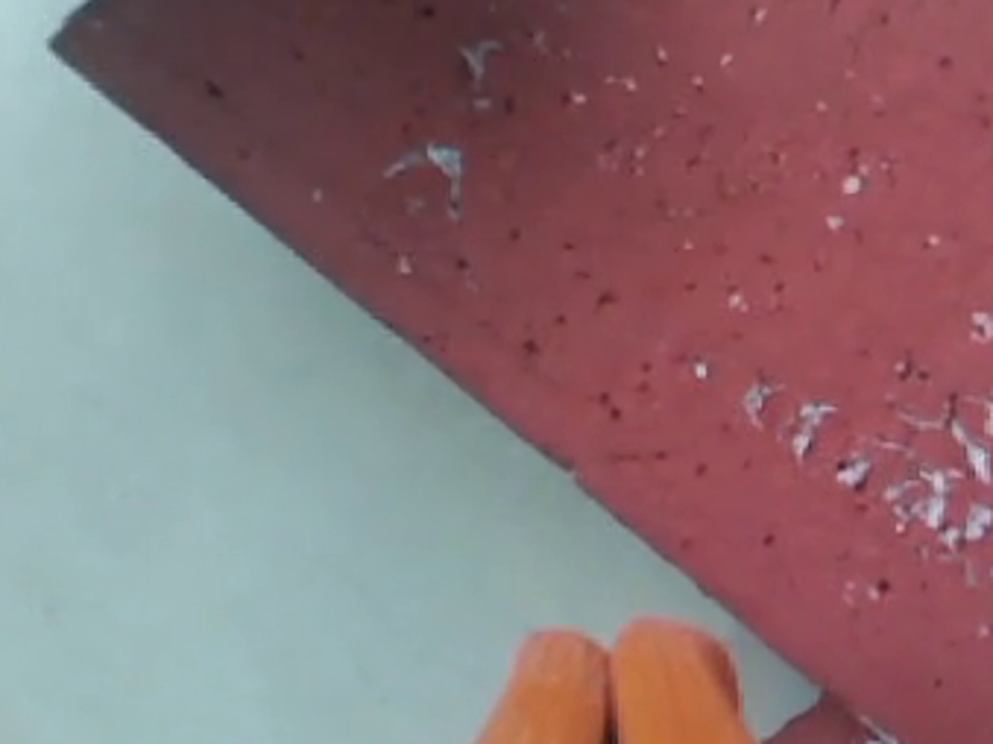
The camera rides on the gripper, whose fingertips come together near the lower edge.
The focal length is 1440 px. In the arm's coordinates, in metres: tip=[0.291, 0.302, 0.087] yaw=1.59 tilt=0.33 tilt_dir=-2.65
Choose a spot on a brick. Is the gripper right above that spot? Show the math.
Brick: pixel (921, 209)
Going straight down, the gripper lands at: (673, 598)
Gap right in the picture ≈ 0.028 m
Gap up in the picture ≈ 0.046 m
Picture right, in the arm's axes = (cos(yaw), sin(yaw)) = (cos(1.59), sin(1.59)) = (-0.019, 1.000)
Picture up, in the arm's axes = (-sin(yaw), cos(yaw)) = (-1.000, -0.019)
Move = gap right × picture right + gap up × picture up = 0.028 × (-0.019, 1.000) + 0.046 × (-1.000, -0.019) = (-0.047, 0.027) m
New position = tip + move = (0.291, 0.302) + (-0.047, 0.027) = (0.244, 0.329) m
Distance to move = √((-0.047)² + 0.027²) = 0.054 m
Lined up (within 0.02 m)? 0.054 ≥ 0.02, so no
